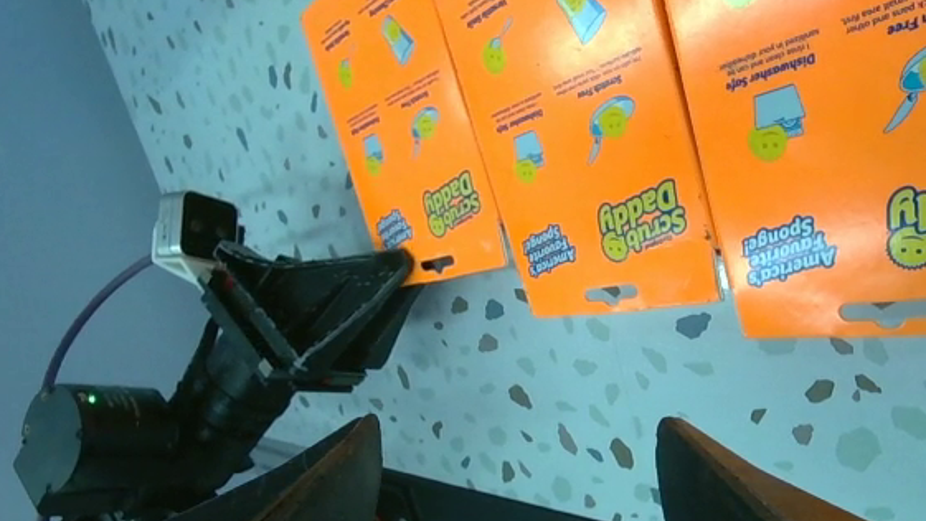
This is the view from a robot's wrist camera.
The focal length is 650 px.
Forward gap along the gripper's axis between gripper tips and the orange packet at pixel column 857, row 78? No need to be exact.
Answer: 9 cm
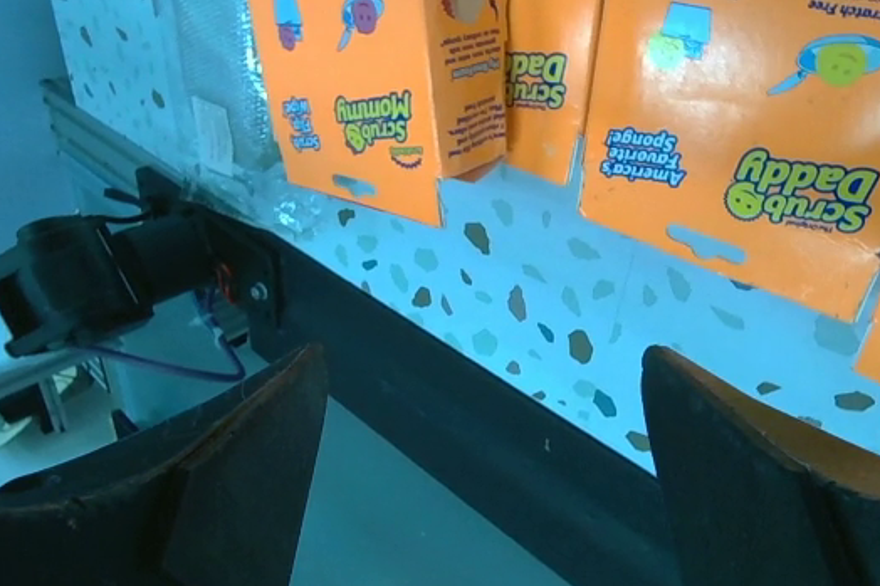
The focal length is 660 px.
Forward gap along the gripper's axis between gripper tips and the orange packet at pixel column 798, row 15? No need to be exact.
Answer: 9 cm
